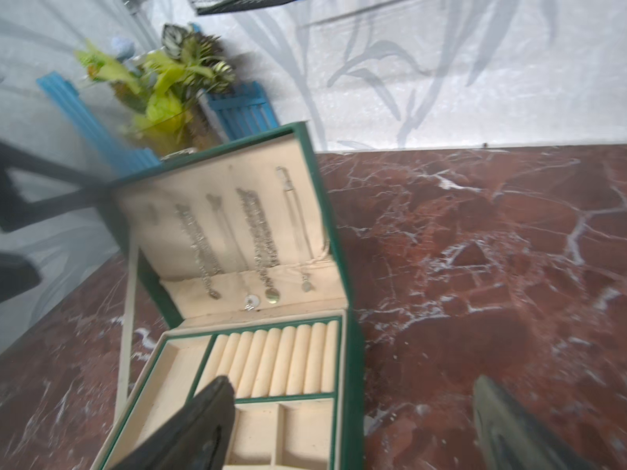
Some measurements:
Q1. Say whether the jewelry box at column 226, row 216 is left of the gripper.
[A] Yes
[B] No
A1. A

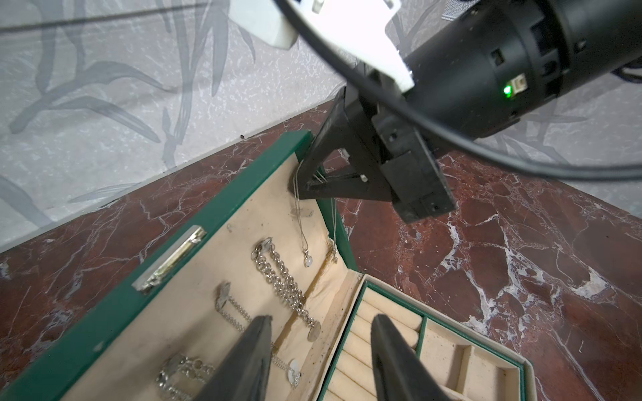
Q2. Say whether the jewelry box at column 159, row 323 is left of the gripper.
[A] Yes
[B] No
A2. A

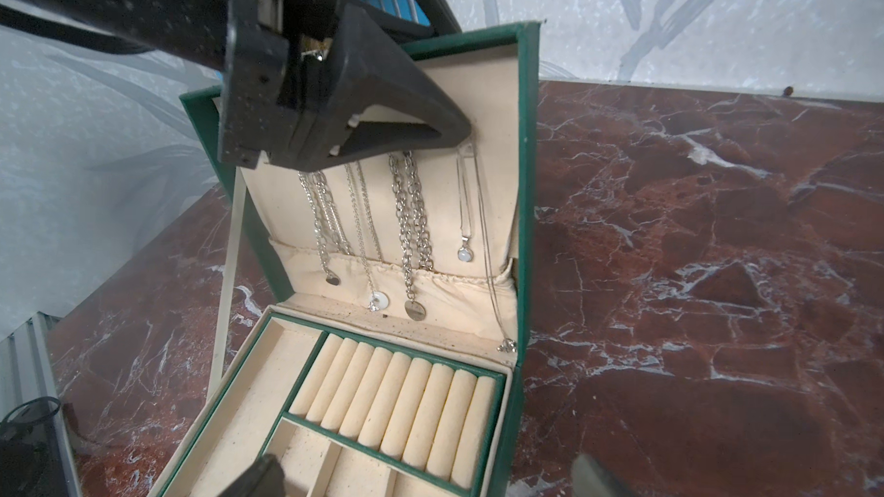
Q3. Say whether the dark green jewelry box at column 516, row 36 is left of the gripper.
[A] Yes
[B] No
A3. B

